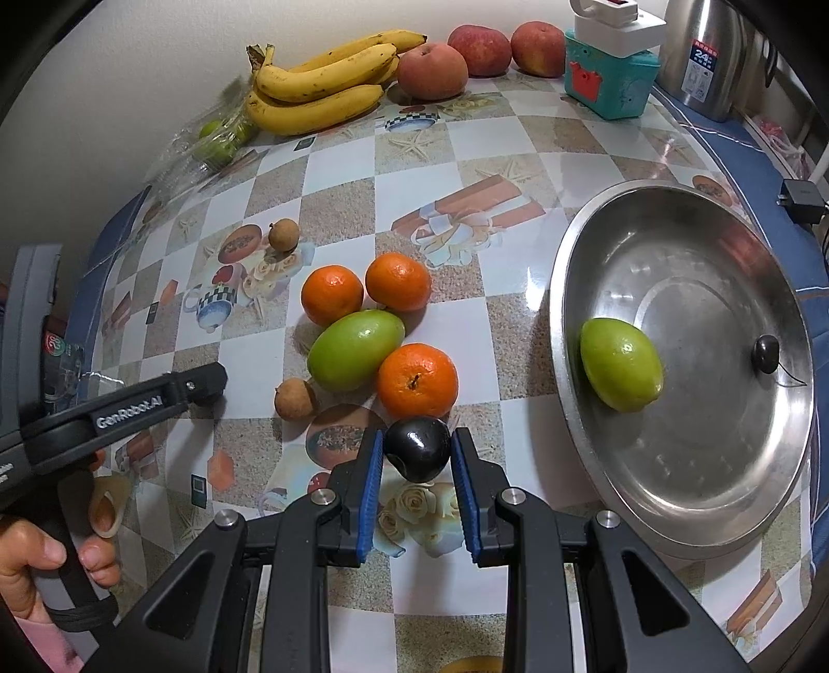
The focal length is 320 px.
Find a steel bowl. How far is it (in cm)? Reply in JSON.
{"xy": [628, 237], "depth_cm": 16.3}
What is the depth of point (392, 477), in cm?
16.5
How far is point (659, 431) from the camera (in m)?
0.137
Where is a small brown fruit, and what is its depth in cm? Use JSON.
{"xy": [295, 400], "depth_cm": 16.7}
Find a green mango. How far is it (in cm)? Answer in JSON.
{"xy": [352, 349], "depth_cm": 15.6}
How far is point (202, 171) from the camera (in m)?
0.318
